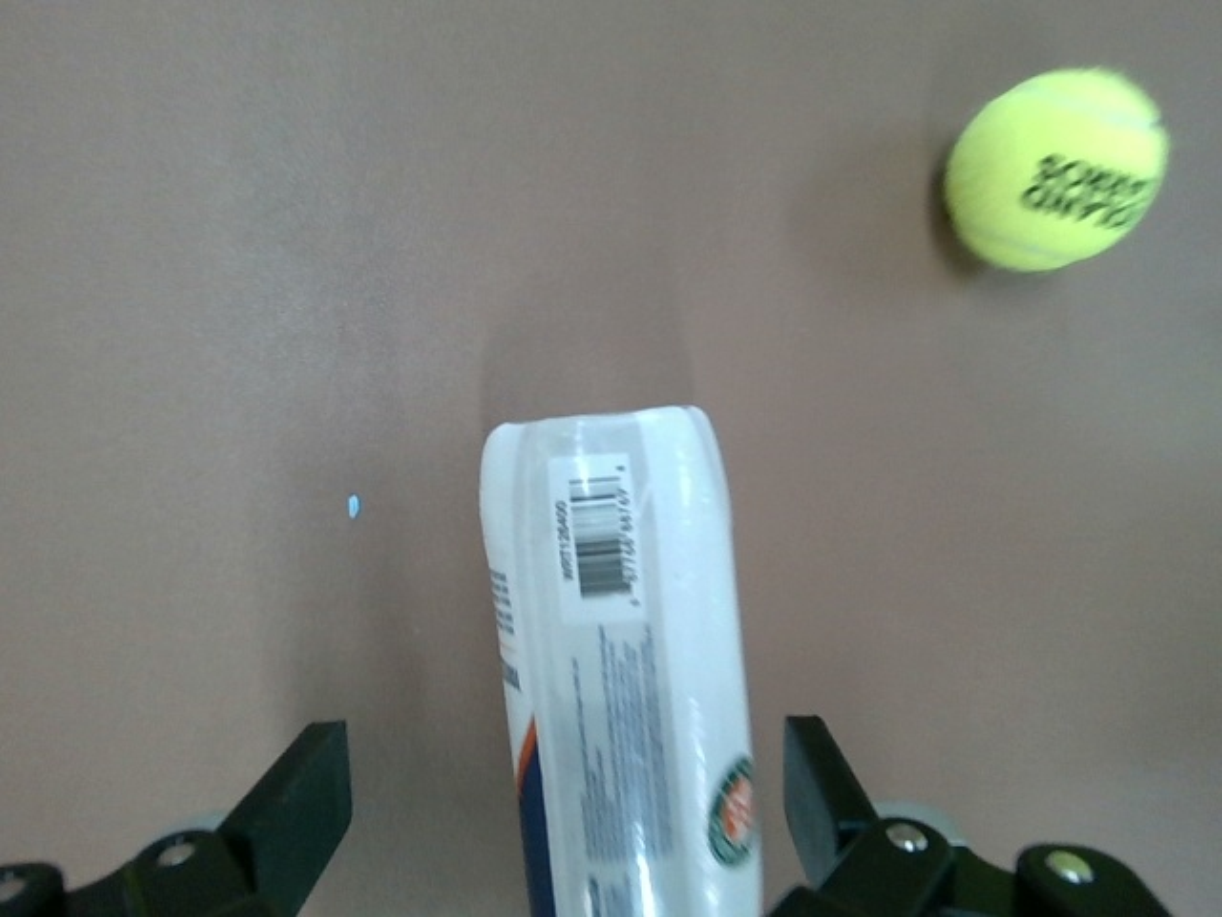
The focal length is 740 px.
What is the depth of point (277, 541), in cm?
23.7
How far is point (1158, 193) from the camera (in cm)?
32.8
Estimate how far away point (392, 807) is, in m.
0.250
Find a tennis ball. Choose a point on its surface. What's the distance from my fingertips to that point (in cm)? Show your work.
Where the fingertips would meet: at (566, 730), depth ≈ 16.4 cm
Tennis ball: at (1058, 163), depth ≈ 24.5 cm
Forward = object depth − fingertip depth = 24.5 − 16.4 = 8.1 cm
Right of the fingertips ≈ 15.9 cm
Down from the fingertips ≈ -16.0 cm
Total distance = √(forward² + right² + down²) = √(8.1² + 15.9² + (-16.0)²) = 24.0 cm
